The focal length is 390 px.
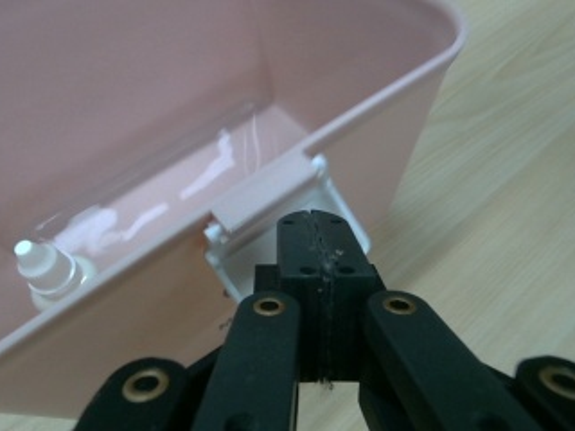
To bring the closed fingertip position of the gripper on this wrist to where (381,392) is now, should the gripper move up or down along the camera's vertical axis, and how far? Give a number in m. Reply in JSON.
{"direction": "down", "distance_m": 0.024}

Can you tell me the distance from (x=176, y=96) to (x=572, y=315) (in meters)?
0.275

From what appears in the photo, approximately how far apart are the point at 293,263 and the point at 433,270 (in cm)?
17.3

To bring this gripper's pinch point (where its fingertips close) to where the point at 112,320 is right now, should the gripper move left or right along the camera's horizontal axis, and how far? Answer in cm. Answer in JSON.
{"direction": "left", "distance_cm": 5.7}

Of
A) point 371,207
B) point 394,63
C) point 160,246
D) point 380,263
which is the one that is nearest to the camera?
point 160,246

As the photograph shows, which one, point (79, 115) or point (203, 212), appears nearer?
point (203, 212)

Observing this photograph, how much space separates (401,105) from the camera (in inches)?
5.42

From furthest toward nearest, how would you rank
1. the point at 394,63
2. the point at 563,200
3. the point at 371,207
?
the point at 563,200, the point at 371,207, the point at 394,63

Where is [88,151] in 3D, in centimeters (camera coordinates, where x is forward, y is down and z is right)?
(24.6, -4.1, -12.7)

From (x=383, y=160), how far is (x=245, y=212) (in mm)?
85

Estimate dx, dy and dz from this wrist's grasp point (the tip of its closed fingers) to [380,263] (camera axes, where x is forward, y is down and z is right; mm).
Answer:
(121, 21, 48)

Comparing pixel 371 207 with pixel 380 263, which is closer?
pixel 371 207

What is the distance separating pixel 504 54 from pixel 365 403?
35.3 centimetres

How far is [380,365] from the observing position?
0.233 ft

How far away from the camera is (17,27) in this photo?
0.590 feet

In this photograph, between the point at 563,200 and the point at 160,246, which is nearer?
the point at 160,246

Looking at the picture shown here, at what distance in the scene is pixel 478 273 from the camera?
231 millimetres

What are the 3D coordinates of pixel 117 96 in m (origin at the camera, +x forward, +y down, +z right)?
(0.236, -0.074, -0.105)

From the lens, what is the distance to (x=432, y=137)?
28.5cm

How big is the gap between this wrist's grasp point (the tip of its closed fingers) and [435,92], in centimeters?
8.4

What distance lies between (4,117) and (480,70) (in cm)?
33.9

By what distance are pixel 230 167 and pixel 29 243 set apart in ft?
0.475

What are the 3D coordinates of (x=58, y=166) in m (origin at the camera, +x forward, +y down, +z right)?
(0.238, -0.031, -0.143)

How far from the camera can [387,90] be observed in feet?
0.414

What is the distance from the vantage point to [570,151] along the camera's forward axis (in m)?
0.277

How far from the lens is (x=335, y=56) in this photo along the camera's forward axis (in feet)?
0.705

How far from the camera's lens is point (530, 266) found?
233mm
